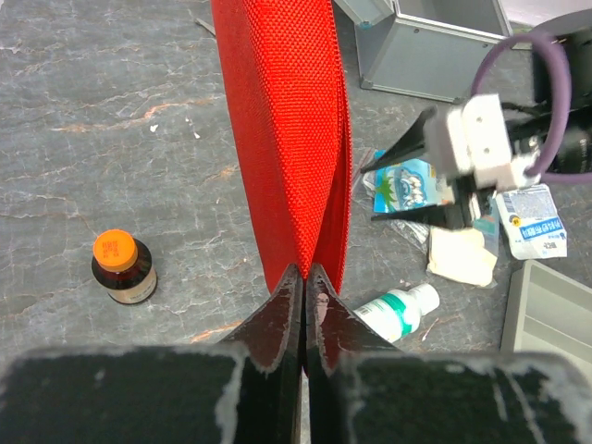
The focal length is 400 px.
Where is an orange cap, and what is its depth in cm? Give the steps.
Location: (115, 250)
Edges: (103, 232), (127, 267)
Size in the image = √((127 - 103)² + (267 - 232)²) = 42 px
Real size ≈ 3.1 cm
Distance = focal length · real size / size in the image = 400 · 3.1 / 42 = 29.5 cm
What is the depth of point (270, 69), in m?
0.123
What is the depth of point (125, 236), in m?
0.294
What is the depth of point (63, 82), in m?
0.442
